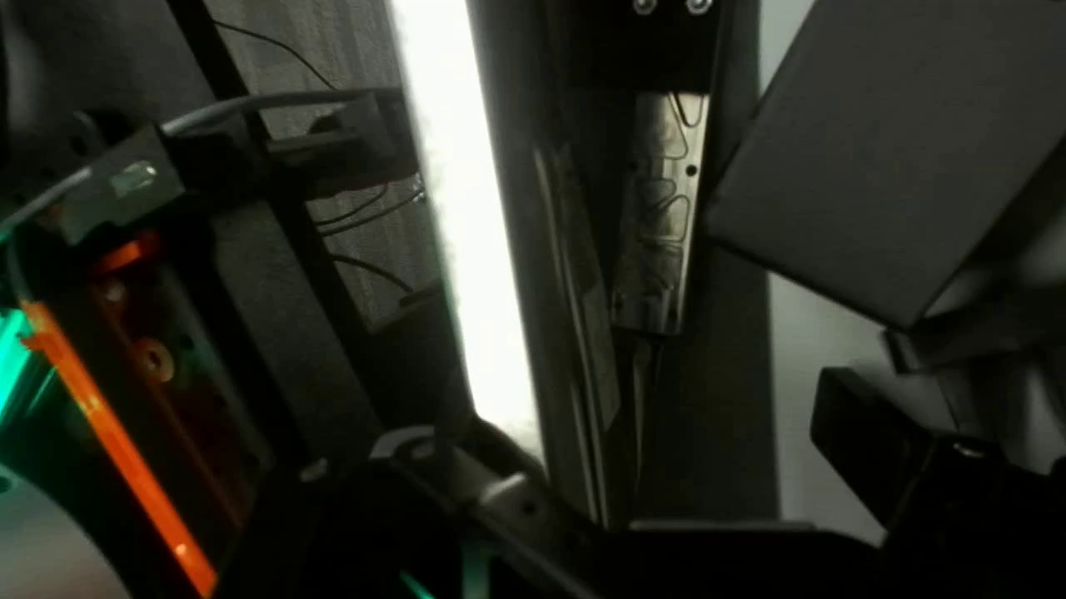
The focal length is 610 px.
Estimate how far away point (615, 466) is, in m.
0.164
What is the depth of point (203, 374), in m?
0.226
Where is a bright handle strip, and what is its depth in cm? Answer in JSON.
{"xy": [474, 215], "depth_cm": 11.7}
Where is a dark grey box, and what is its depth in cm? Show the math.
Pixel: (882, 159)
Edges: (780, 66), (1020, 190)
Apparent span = √((1020 − 780)² + (190 − 66)²) = 270 px
Real span ≈ 4.5 cm
Distance = focal length × real span ÷ apparent span = 610 × 4.5 ÷ 270 = 10.2 cm
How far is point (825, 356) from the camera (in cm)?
16.4
